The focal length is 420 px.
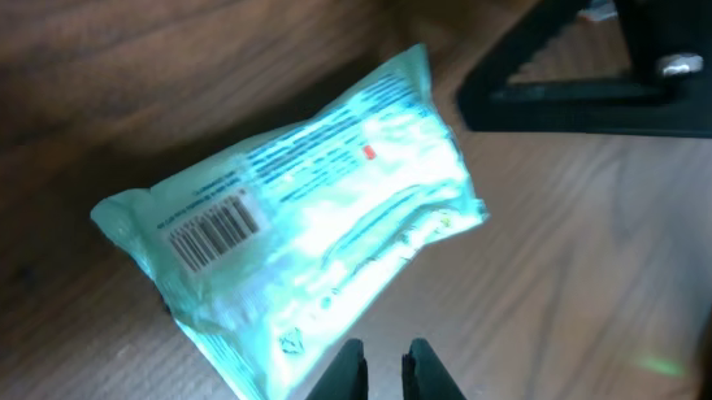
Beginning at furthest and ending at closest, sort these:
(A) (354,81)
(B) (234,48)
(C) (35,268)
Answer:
(A) (354,81) > (B) (234,48) > (C) (35,268)

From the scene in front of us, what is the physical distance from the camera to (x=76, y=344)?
127 mm

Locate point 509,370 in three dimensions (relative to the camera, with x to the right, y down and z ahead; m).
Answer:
(0.080, 0.088, 0.210)

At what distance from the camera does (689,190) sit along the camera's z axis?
32.1 centimetres

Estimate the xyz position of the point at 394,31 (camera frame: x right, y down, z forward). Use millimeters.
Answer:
(18, -76, 193)

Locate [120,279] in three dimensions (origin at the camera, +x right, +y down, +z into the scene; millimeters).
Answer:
(-73, 25, 134)

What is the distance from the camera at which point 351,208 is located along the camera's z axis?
0.14 metres

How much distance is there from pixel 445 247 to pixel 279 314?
3.61 inches

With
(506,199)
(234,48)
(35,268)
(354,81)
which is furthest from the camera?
(506,199)

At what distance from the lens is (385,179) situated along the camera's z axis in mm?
152

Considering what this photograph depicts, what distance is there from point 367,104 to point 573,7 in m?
0.07

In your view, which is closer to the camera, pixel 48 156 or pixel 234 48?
pixel 48 156

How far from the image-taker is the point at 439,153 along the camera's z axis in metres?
0.16

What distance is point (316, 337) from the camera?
138mm

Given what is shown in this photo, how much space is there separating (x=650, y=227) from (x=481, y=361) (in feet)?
0.60

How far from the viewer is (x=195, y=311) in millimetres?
127

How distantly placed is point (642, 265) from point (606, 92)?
216mm

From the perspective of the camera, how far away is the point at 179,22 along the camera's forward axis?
149mm

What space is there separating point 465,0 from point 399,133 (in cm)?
10.8

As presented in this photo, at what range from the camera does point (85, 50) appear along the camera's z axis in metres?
0.14

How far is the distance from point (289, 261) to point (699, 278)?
1.158ft

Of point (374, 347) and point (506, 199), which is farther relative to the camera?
point (506, 199)
